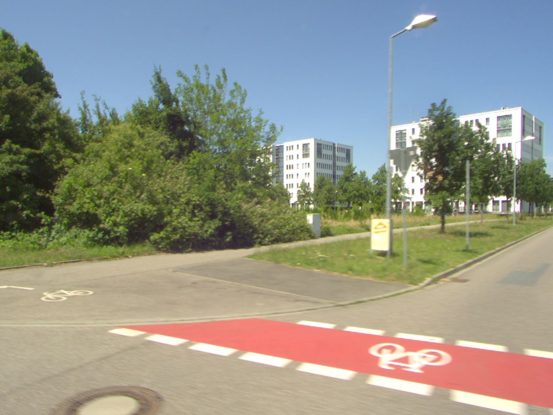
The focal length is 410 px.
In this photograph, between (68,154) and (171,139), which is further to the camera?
(171,139)

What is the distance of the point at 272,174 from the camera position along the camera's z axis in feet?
70.9

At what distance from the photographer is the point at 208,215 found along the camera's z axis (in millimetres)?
15135

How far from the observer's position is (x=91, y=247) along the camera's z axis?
12.7 m

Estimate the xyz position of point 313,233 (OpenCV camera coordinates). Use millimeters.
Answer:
(1777, 1257, 20489)

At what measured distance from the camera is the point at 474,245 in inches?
678

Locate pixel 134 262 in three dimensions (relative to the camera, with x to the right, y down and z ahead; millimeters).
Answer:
(-4004, 1509, 11232)

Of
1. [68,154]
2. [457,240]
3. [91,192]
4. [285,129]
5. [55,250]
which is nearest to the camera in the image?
[55,250]

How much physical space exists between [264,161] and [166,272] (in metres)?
11.4

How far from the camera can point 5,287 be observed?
7.69 m

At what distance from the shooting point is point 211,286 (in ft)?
27.9

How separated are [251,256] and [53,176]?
407 inches

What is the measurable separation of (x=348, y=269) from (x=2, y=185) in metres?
13.5

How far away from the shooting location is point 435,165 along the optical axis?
21.8 m

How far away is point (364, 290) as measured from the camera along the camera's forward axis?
8621 mm

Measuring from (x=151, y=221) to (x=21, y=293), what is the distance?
6757 mm

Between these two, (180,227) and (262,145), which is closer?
(180,227)

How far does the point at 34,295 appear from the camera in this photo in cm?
708

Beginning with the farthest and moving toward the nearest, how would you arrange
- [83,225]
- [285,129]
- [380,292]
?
[285,129]
[83,225]
[380,292]

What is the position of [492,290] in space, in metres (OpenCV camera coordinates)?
(4.47, 1.66, 8.93)

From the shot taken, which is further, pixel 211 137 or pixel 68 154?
pixel 211 137

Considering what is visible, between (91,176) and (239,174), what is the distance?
7100mm

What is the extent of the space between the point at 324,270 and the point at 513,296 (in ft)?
13.4
